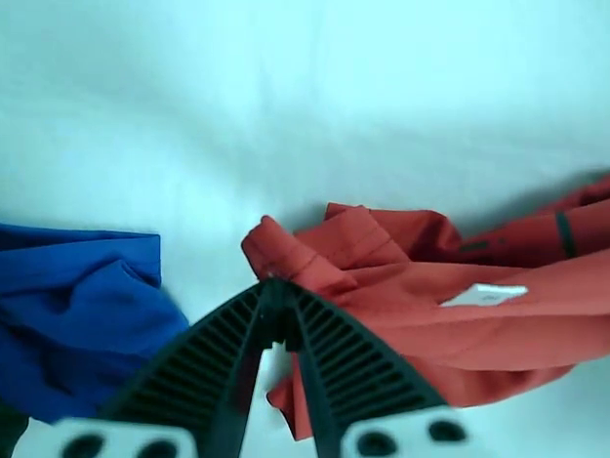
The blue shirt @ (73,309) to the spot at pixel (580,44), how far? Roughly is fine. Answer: About 0.23m.
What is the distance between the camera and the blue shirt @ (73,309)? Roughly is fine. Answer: About 0.18m.
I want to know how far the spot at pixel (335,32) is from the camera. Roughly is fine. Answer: About 0.17m.
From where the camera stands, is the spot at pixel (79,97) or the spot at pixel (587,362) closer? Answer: The spot at pixel (79,97).
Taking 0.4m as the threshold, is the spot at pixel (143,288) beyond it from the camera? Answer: No.
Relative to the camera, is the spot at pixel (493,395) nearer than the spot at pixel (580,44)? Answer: No.
